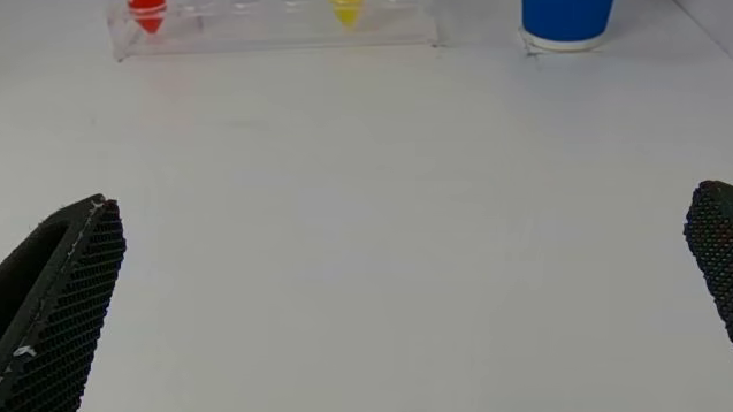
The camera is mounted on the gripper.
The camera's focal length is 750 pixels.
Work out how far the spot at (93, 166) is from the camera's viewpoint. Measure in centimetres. The spot at (93, 166) sits about 42.5 cm away.
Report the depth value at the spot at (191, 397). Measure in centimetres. I'd estimate 28.2 cm.
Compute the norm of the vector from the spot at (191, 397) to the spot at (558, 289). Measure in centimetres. 16.2 cm or so.
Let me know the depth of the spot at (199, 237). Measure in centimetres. The camera is 36.7 cm from the spot at (199, 237).
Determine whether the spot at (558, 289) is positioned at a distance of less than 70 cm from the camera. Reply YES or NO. YES.
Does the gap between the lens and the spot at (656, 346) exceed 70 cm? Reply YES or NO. NO.
